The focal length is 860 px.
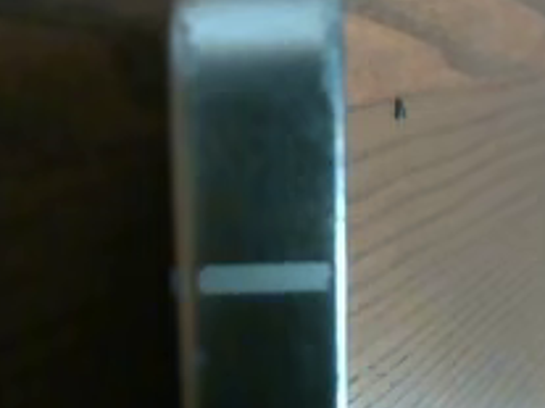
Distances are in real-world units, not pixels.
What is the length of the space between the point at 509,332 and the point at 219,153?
17.6cm

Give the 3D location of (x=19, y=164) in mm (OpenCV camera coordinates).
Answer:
(-24, -4, 82)

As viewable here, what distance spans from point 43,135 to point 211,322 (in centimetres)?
2.9

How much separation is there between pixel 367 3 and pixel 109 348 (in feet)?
0.24

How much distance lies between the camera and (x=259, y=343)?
0.07m

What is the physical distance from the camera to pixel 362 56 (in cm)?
13.9

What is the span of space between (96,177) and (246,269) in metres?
0.03

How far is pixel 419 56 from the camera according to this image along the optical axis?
0.16m

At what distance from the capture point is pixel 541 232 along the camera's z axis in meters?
0.24

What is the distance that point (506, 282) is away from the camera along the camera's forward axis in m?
0.22

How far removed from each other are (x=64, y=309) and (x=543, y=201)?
7.16 inches

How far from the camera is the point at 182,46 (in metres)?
0.07

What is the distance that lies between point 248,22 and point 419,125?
0.334 feet

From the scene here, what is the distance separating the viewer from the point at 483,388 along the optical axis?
0.680ft

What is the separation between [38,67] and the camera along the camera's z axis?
83mm

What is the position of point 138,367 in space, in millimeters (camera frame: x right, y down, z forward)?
(-15, 19, 98)

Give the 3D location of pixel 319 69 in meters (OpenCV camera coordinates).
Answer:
(0.004, -0.010, 0.065)

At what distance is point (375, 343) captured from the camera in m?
0.15
